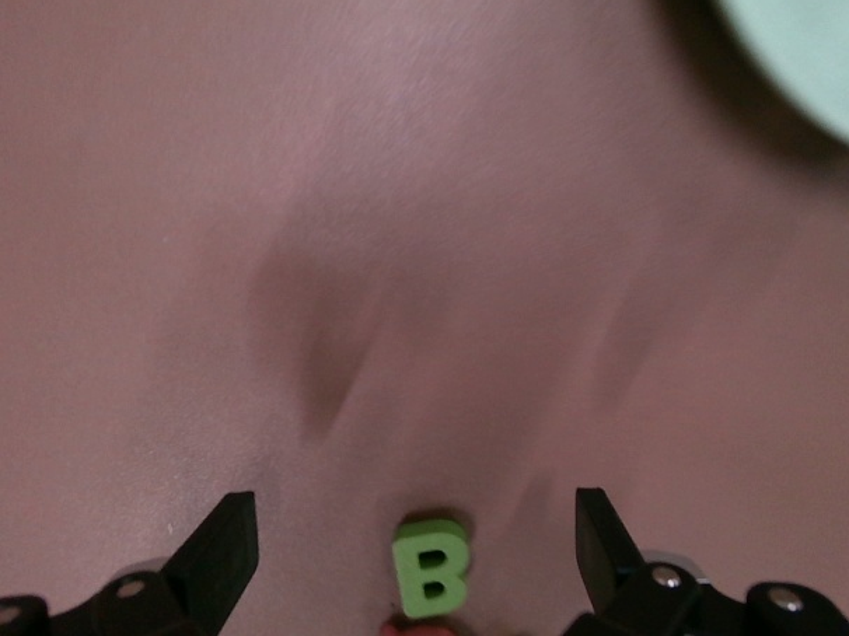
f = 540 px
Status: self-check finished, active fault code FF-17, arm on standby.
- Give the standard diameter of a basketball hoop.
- 18 inches (about 46 cm)
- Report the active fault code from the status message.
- FF-17
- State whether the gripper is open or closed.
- The gripper is open.
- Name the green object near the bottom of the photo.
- a letter B
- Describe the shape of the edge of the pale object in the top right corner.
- curved, like part of a circle
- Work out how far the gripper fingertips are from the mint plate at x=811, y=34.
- approximately 0.19m
